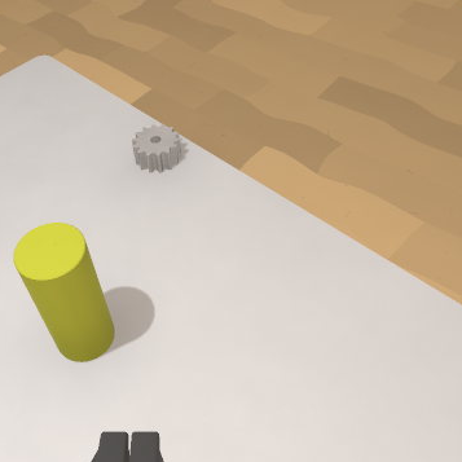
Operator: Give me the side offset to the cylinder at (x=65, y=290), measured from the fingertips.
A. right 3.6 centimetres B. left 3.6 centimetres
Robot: B. left 3.6 centimetres
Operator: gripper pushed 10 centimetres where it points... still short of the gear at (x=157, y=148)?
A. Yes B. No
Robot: A. Yes
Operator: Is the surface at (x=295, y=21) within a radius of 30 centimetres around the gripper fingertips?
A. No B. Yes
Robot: A. No
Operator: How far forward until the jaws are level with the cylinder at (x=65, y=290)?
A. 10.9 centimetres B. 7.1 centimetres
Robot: A. 10.9 centimetres
